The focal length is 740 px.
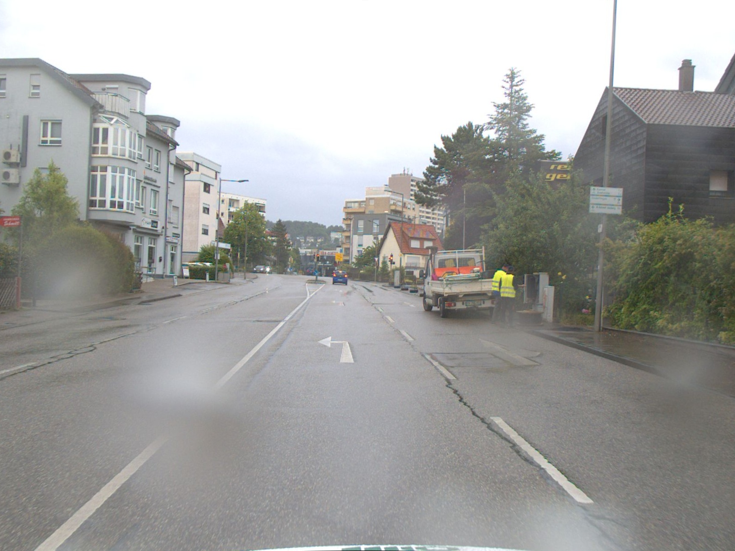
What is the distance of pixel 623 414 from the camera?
325 inches

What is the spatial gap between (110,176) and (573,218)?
29.6 metres

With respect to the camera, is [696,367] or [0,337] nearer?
[696,367]

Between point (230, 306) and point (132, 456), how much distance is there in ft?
78.2

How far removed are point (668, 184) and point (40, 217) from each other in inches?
1170

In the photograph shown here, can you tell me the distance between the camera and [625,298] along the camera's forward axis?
18483mm

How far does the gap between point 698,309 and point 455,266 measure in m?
13.2

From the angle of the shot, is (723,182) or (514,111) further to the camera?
(514,111)

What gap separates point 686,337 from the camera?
14831mm

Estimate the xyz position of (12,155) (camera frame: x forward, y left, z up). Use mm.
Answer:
(43700, 21024, 6765)

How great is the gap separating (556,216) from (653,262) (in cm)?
873

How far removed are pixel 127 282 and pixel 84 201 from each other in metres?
11.2

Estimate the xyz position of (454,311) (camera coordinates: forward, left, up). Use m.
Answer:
(25.26, -2.94, -1.16)

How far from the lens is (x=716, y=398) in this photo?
30.5ft

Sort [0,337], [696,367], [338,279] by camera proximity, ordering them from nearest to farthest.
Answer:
[696,367] → [0,337] → [338,279]

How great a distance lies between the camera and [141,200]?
48088 millimetres

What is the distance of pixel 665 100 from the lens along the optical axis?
103 ft

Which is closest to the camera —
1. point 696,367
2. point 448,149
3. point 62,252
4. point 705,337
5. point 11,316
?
point 696,367

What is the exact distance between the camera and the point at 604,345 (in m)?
14.8

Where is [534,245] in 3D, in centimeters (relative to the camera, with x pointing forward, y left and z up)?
(2446, -548, 95)

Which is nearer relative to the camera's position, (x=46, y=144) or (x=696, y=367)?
(x=696, y=367)

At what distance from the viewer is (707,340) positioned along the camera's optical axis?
14112 mm

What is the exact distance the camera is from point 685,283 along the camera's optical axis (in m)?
15.1
